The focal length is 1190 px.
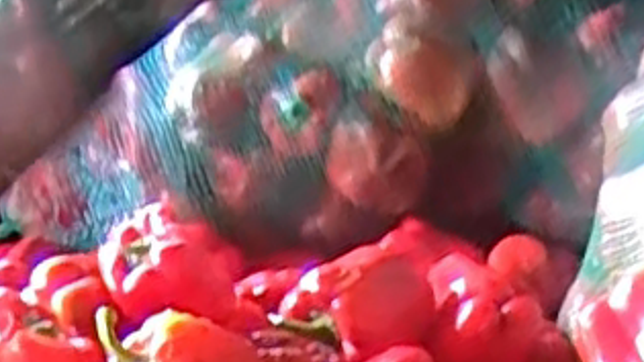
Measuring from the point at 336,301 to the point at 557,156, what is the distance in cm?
44.2

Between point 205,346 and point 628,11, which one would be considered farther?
point 628,11

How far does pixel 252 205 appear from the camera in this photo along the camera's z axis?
1206mm

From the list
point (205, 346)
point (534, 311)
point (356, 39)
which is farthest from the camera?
point (356, 39)

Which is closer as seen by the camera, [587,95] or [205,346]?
[205,346]

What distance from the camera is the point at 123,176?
116.9 centimetres

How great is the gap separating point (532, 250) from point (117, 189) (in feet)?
1.36

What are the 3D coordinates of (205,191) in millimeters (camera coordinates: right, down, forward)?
(-119, 10, 1204)

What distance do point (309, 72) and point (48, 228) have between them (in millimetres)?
314

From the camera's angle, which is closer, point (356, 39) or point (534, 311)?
point (534, 311)

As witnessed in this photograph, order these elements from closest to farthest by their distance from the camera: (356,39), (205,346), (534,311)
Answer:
(205,346) → (534,311) → (356,39)

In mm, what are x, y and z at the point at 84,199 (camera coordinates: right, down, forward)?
(-237, 18, 1170)

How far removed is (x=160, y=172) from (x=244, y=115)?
107 mm

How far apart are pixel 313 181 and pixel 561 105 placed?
0.26m

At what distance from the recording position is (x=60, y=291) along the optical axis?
0.79 meters

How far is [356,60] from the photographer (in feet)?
3.70

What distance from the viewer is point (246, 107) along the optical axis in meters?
1.16

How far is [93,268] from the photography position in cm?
80.0

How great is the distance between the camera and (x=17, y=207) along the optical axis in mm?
1173

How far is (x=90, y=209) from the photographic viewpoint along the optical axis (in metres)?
1.19

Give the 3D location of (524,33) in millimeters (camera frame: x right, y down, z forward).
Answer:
(202, -148, 1217)

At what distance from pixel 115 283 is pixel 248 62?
447 millimetres

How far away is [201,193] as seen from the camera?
3.955 feet
